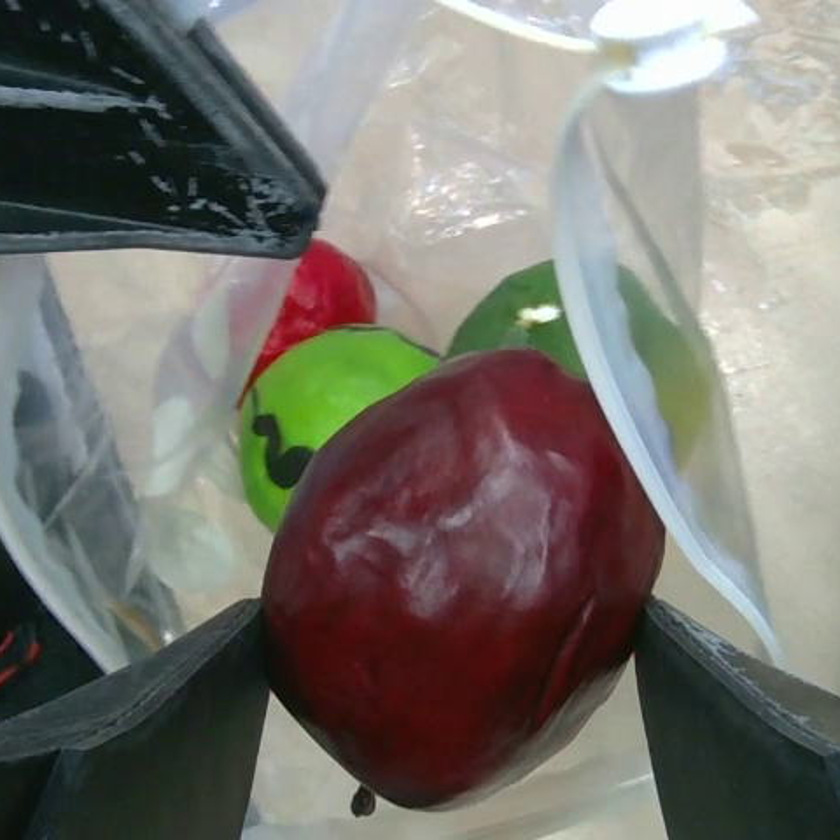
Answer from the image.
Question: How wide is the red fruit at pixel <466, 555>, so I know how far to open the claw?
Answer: about 2.8 inches

